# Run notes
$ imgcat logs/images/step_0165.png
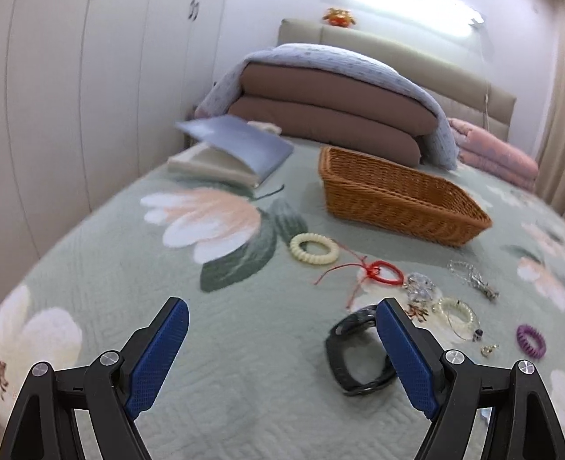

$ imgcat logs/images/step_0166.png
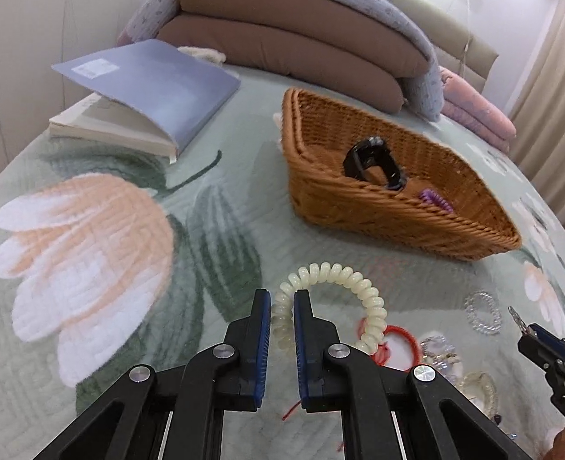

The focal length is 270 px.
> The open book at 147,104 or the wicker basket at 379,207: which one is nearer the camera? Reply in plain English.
For the open book at 147,104 versus the wicker basket at 379,207, closer to the camera is the wicker basket.
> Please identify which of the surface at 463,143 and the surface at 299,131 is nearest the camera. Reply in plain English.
Measured from the camera, the closer of the surface at 463,143 and the surface at 299,131 is the surface at 299,131.
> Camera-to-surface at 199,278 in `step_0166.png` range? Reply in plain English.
In camera coordinates, the surface at 199,278 in `step_0166.png` has a depth of 0.163m.
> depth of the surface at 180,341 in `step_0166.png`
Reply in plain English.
The surface at 180,341 in `step_0166.png` is at a depth of 0.134m.
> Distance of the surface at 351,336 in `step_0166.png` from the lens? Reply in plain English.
The distance between the lens and the surface at 351,336 in `step_0166.png` is 0.166m.
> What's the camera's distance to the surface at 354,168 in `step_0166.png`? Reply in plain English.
Relative to the camera, the surface at 354,168 in `step_0166.png` sits at a depth of 0.236m.
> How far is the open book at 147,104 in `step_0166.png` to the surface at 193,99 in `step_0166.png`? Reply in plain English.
Measured point to point, the open book at 147,104 in `step_0166.png` and the surface at 193,99 in `step_0166.png` are 0.073m apart.
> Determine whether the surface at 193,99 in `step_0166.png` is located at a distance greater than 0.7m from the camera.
No
